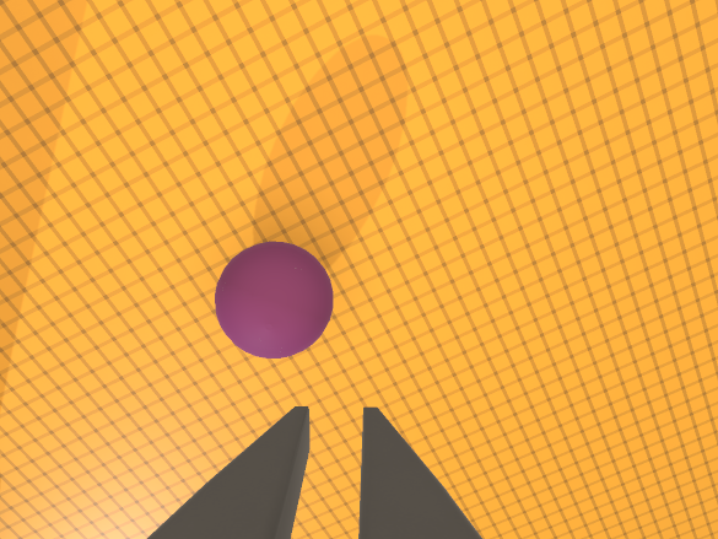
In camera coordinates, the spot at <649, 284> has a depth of 356 millimetres.
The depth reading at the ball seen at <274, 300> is 278 millimetres.
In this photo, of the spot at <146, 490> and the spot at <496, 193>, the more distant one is the spot at <146, 490>.
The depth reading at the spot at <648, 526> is 438 millimetres.
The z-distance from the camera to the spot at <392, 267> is 343 millimetres.
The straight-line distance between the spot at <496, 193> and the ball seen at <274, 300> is 151 millimetres.
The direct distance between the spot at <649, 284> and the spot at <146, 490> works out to 384 millimetres.
